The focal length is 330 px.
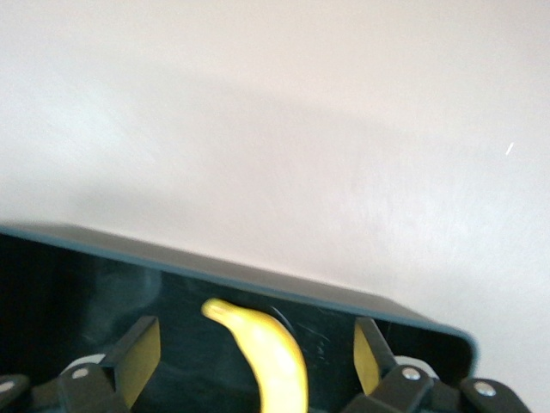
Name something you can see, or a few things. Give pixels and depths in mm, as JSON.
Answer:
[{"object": "banana", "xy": [270, 356], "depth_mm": 255}]

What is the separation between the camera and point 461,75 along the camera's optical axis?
289 mm

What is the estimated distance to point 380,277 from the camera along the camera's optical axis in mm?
289

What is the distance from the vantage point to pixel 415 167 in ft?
0.950

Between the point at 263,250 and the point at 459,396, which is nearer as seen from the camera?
the point at 459,396

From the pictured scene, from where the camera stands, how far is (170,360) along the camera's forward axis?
282 mm

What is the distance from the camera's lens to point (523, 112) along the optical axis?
292 millimetres

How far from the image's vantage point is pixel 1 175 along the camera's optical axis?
27.7 cm

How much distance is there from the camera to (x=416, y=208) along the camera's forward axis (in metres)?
0.290

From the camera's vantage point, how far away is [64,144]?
0.279 meters

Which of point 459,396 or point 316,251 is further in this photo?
point 316,251

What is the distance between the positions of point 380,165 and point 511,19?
0.173 meters

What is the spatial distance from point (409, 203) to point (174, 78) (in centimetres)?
22.8

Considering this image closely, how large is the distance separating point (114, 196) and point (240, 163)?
4.33 inches

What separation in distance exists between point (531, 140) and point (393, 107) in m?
0.127

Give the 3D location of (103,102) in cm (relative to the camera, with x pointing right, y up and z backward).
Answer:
(-14.7, 9.1, -28.0)

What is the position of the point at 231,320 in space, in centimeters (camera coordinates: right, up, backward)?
(-3.7, -8.8, -26.6)
